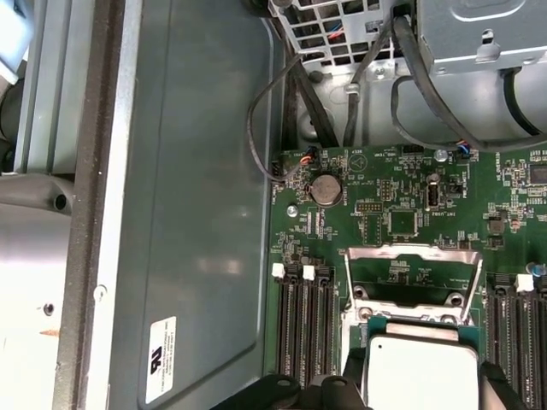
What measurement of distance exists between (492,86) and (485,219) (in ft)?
0.27

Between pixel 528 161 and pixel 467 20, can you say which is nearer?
pixel 467 20

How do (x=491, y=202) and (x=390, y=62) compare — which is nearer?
(x=491, y=202)

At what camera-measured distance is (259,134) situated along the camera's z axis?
209 mm

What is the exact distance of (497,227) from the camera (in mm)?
186

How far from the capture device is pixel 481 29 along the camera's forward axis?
131 mm

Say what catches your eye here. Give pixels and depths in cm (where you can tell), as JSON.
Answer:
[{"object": "cpu cover", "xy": [408, 254], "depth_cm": 19.9}, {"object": "grey case wall", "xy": [197, 213]}]

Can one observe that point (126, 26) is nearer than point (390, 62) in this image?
Yes

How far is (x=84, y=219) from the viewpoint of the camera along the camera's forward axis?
4.27 inches

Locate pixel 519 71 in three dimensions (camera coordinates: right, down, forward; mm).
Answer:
(144, -82, 196)

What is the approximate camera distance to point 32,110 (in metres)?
0.29

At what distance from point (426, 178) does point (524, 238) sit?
6.0 cm

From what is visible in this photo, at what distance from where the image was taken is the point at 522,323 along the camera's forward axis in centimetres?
18.0

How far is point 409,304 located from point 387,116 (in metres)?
0.12

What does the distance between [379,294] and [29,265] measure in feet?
0.90

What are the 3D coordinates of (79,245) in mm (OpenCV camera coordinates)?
(-62, 11, 108)

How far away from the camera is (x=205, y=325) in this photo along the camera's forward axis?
0.538 feet

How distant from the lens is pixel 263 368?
0.23 meters
